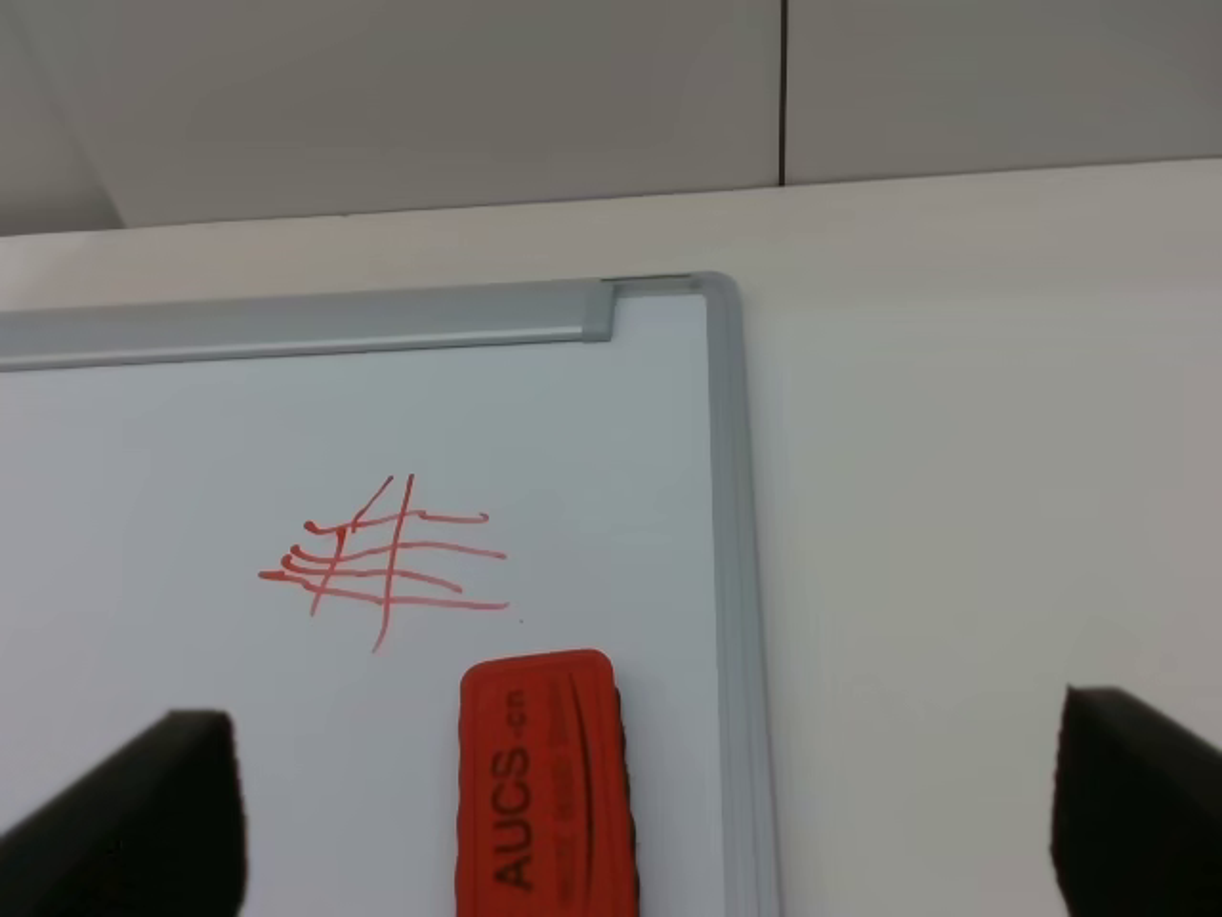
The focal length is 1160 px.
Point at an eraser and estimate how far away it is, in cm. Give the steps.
Position in the image: (537, 782)
Opposite edges: (459, 783), (627, 783)
Size in pixels = 627 - 459 = 168 px
Physical size ≈ 5.8 cm
Distance from the camera = focal length · physical size / size in pixels = 1160 · 5.8 / 168 = 40.0 cm
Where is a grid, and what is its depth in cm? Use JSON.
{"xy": [390, 558], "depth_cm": 50.5}
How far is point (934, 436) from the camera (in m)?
0.53
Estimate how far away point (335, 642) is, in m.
0.48
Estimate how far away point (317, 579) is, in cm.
50.2
